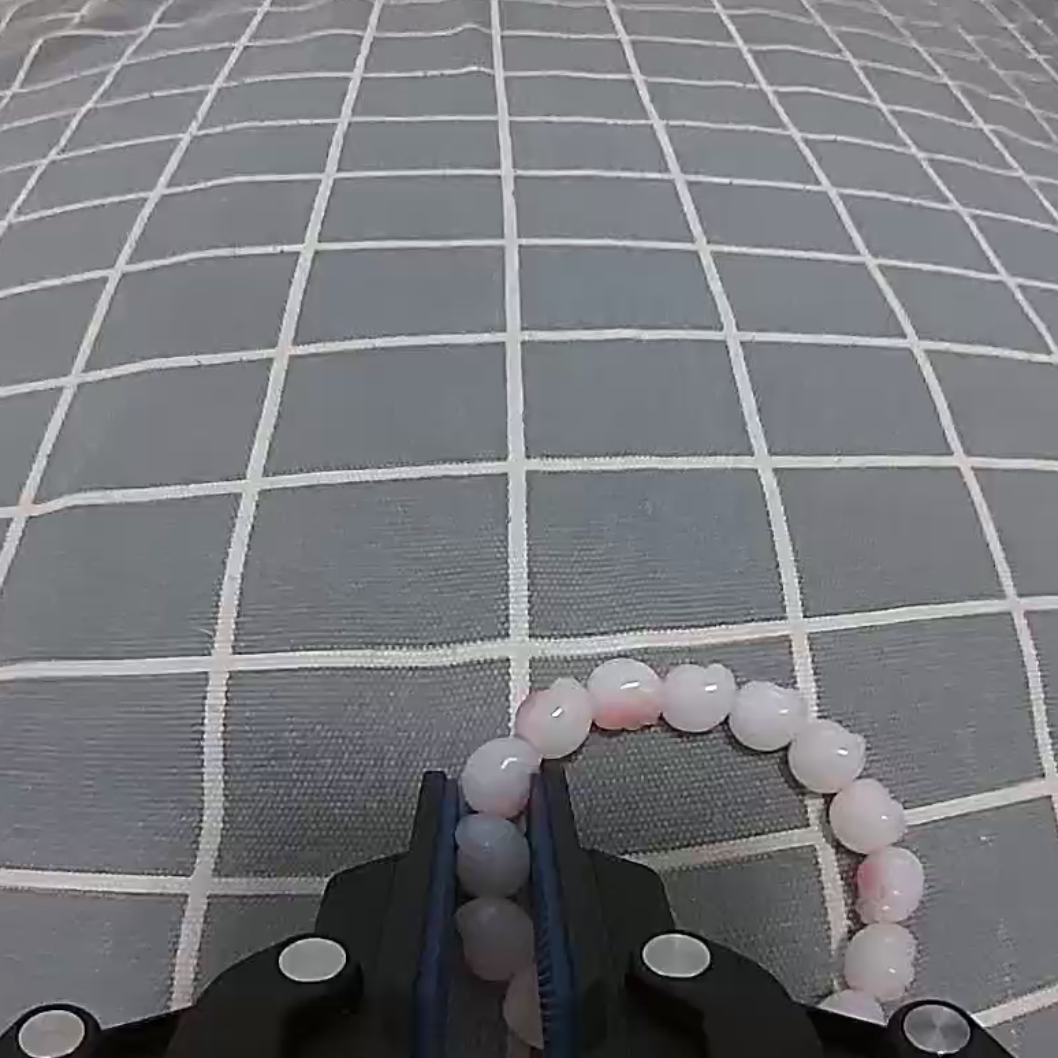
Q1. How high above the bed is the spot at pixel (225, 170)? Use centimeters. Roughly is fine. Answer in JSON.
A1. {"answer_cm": 0}

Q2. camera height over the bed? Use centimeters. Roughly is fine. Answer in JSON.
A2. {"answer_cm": 12}

